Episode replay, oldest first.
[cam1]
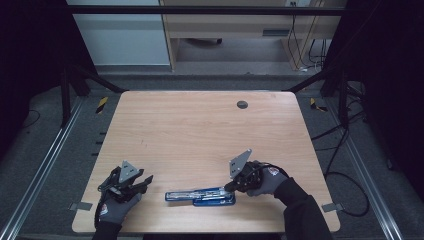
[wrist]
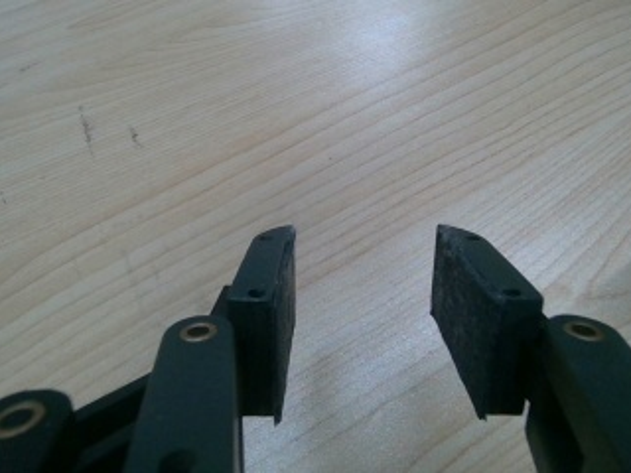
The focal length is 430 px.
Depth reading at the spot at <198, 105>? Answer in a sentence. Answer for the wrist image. In camera coordinates, the spot at <198, 105> has a depth of 21.5 centimeters.
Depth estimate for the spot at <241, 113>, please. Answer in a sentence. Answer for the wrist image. The spot at <241, 113> is at a depth of 20.9 centimeters.
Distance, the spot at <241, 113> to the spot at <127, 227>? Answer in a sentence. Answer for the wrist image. The 3D distance between the spot at <241, 113> and the spot at <127, 227> comes to 7.7 centimeters.
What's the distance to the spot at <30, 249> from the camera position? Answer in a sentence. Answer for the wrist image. The photo places the spot at <30, 249> at a depth of 17.8 centimeters.
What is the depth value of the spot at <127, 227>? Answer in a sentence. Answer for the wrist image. The estimated depth of the spot at <127, 227> from the camera is 17.9 centimeters.
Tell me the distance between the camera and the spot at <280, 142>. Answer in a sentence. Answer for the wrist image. The distance from the camera to the spot at <280, 142> is 19.6 centimeters.
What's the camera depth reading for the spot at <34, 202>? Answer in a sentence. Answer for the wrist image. The camera sees the spot at <34, 202> at a depth of 19.2 centimeters.
